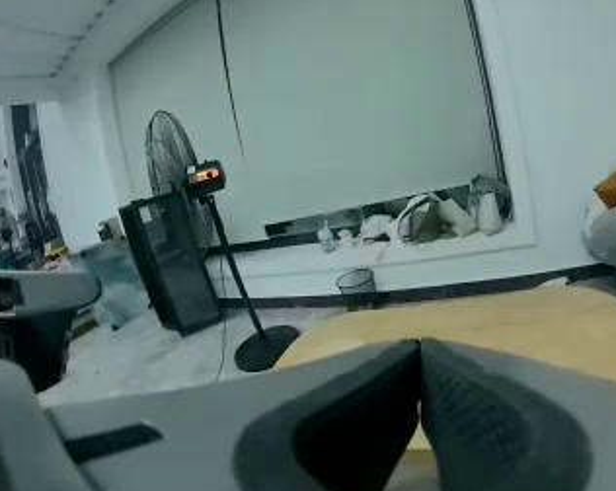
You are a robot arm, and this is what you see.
Depth to the spot at pixel 439,228, please. A rough figure will do. I'd estimate 1.5m.
Point to the table, then give the depth in metres. 579,332, 0.5m
closer to camera: the spot at pixel 464,178 or the spot at pixel 273,166? Pretty sure it's the spot at pixel 464,178.
